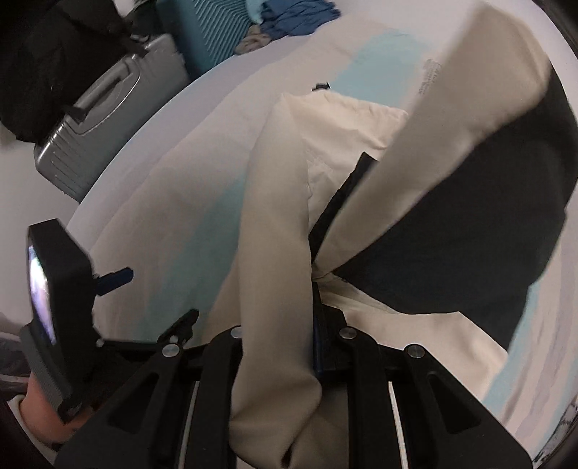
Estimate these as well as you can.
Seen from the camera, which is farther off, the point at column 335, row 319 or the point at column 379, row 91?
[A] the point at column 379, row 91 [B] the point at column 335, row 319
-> [A] the point at column 379, row 91
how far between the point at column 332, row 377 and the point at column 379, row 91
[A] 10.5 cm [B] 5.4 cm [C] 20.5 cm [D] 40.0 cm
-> [D] 40.0 cm
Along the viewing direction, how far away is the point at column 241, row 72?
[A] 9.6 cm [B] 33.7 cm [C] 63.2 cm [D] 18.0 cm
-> [B] 33.7 cm
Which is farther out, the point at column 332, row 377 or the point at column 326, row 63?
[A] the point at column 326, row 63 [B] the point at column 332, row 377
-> [A] the point at column 326, row 63
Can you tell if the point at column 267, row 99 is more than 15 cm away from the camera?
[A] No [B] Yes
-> [B] Yes
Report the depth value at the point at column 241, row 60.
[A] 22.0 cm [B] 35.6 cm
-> [B] 35.6 cm
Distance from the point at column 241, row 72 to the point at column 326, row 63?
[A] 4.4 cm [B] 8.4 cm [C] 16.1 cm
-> [C] 16.1 cm
